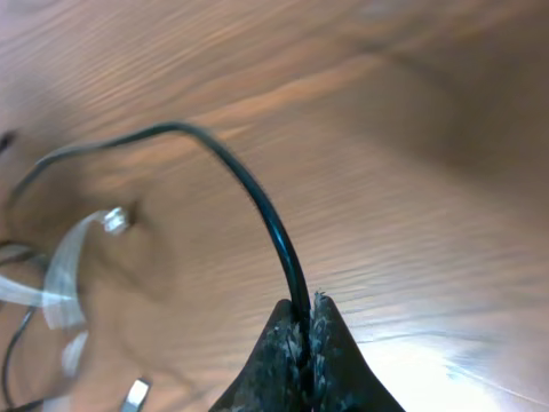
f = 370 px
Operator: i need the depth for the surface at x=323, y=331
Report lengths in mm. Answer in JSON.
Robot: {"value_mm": 74}
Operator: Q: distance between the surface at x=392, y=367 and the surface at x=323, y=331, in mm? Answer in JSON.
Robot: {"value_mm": 180}
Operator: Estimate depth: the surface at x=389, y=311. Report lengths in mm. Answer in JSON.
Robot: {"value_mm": 228}
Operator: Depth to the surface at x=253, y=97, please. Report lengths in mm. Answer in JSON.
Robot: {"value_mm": 283}
